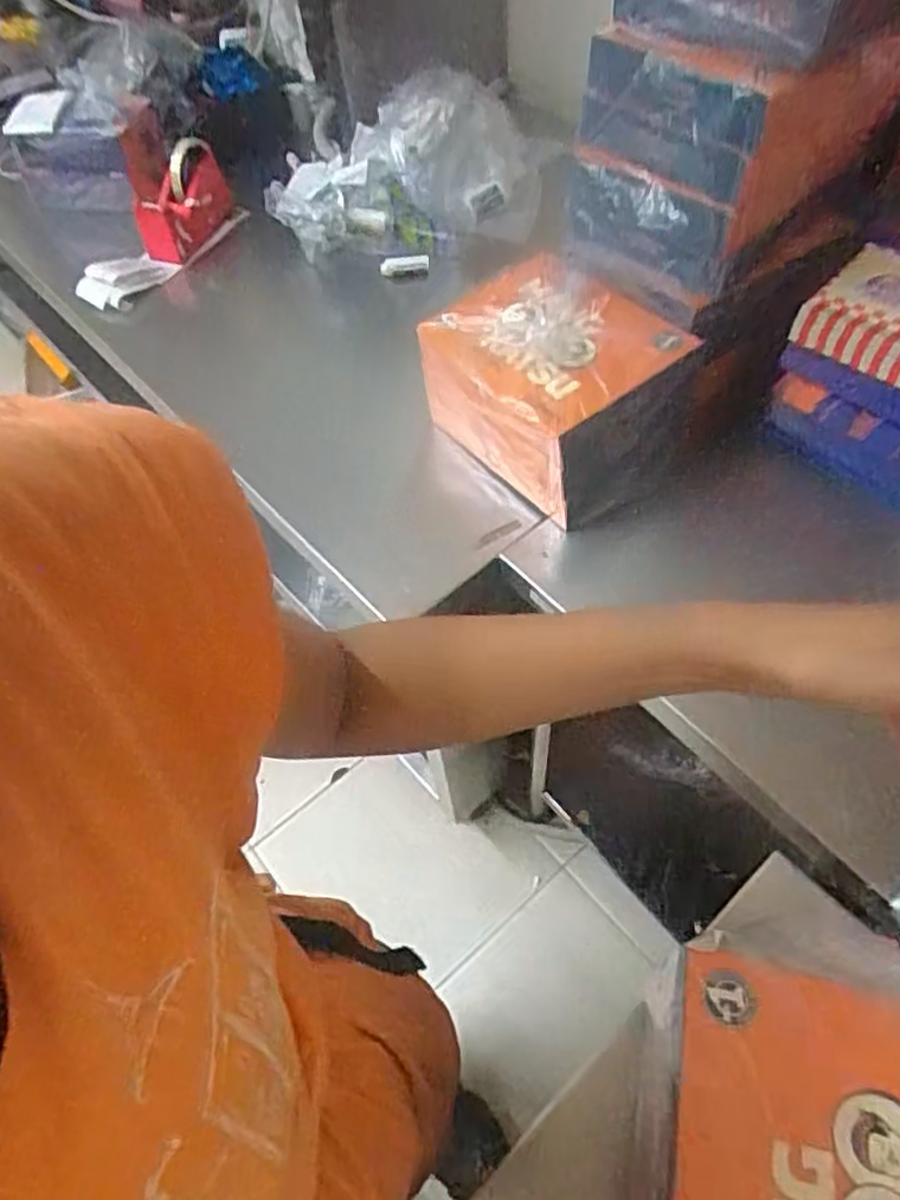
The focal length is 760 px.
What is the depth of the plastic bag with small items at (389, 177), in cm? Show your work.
Edge pixels: (263, 194), (542, 181)
Physical size ≈ 37.4 cm
Size in pixels = √((542 − 263)² + (194 − 181)²) = 279 px
Depth = focal length × physical size / size in pixels = 760 × 37.4 / 279 = 101.9 cm
